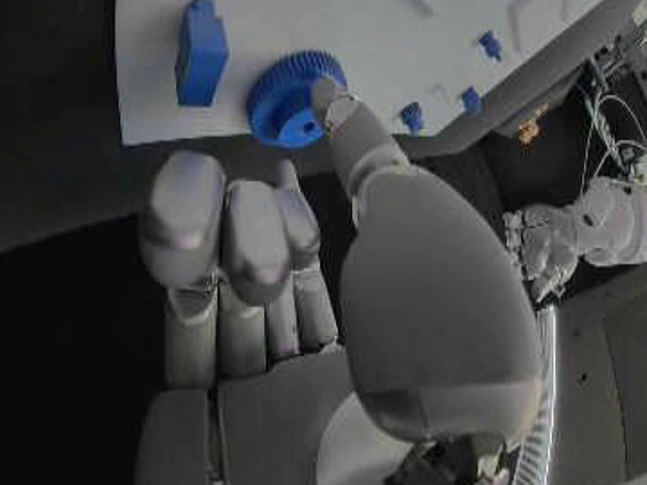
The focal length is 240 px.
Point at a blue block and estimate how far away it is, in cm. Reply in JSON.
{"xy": [203, 52], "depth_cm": 5.9}
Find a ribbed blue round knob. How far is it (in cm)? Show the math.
Pixel: (279, 106)
Opposite edges: (270, 144), (316, 51)
Size in pixels = sqrt((316 - 270)^2 + (144 - 51)^2) = 104 px
Actual size ≈ 5.2 cm
Depth = focal length * actual size / size in pixels = 240 * 5.2 / 104 = 12.0 cm
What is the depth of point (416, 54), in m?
0.16
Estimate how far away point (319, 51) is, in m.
0.12
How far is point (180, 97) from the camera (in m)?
0.07
